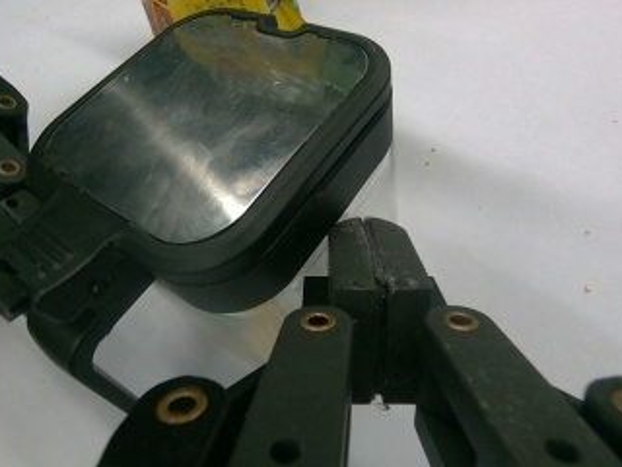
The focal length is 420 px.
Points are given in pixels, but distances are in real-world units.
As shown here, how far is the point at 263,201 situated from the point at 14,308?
0.067 meters

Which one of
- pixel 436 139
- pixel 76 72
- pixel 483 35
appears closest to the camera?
pixel 436 139

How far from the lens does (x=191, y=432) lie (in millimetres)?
52

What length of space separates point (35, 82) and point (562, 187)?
0.328 meters

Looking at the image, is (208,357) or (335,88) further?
(208,357)

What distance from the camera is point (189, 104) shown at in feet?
0.367

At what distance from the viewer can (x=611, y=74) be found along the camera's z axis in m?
0.196

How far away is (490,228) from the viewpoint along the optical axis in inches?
6.47

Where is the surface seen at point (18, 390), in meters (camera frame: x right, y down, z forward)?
(-0.115, 0.062, 0.171)

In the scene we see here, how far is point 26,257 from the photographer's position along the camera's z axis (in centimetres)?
9.9

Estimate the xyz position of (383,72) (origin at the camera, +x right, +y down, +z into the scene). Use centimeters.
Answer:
(1.8, -3.9, 10.1)

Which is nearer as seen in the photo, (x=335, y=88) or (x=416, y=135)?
(x=335, y=88)

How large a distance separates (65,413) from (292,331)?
139mm

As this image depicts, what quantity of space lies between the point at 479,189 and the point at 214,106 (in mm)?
117

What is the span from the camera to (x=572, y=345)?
135mm

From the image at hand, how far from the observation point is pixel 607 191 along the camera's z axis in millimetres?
163

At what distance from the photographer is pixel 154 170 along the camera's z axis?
102mm

